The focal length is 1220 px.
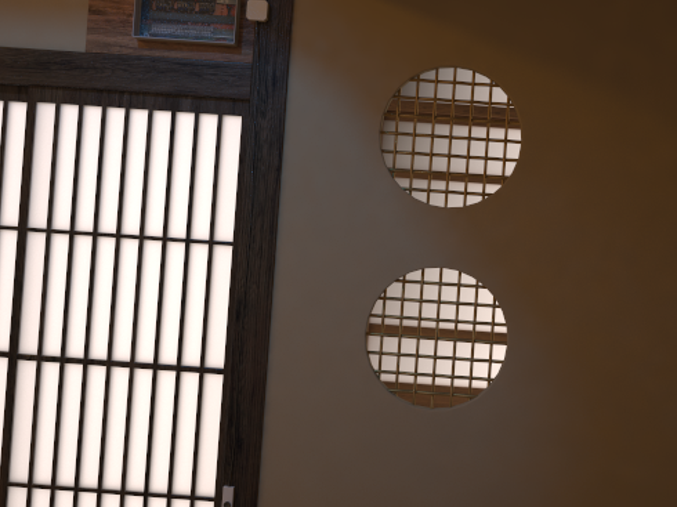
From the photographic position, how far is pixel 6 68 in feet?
12.2

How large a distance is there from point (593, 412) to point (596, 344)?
0.65 ft

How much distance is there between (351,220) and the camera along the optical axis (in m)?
3.63

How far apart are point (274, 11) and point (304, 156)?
0.44 m

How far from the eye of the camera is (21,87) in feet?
12.4

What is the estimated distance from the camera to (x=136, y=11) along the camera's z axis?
3.64m

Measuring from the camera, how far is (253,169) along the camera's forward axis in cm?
365

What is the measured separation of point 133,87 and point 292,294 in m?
0.77

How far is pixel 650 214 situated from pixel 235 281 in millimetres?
1240

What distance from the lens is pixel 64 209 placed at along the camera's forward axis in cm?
569

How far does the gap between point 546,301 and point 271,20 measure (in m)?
1.16

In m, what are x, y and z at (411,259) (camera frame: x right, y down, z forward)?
(0.21, 0.02, 3.61)

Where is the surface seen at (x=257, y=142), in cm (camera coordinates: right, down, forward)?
(-24, -33, 364)

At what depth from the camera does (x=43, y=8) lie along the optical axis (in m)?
3.72

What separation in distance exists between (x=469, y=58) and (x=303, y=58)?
0.49 metres

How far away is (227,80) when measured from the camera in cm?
365

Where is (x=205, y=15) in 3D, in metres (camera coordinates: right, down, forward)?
(-0.39, -0.70, 3.65)

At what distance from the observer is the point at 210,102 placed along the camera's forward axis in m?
3.68
